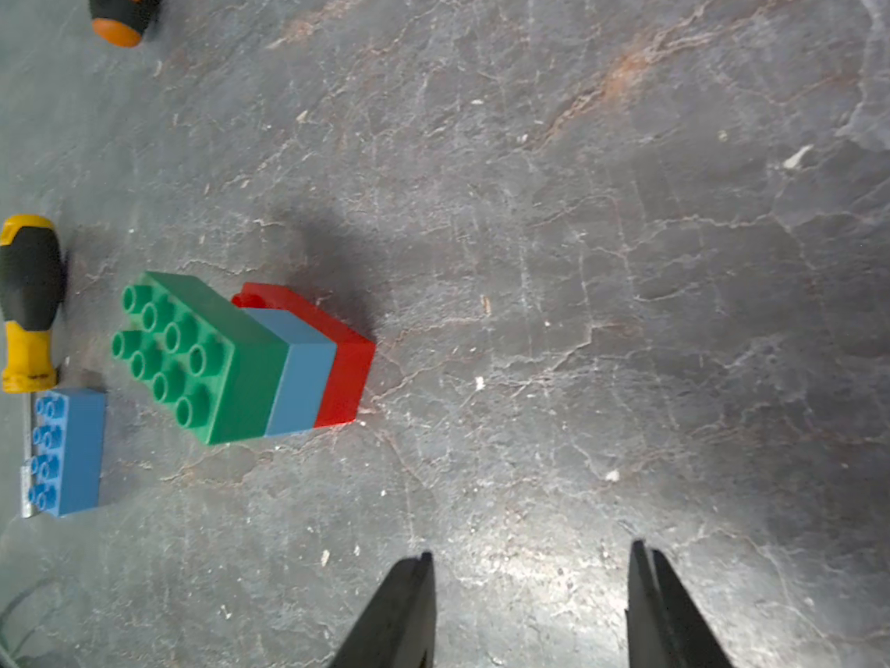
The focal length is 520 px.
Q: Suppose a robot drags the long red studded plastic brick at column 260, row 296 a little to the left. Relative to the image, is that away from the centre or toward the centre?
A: away from the centre
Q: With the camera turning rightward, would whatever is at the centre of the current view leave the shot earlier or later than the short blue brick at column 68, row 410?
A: later
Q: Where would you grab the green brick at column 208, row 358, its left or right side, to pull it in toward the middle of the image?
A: right
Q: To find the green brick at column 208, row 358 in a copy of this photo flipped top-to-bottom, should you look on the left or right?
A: left
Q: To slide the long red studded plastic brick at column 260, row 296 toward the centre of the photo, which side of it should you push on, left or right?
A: left
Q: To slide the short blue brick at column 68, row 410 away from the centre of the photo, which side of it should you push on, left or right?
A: right
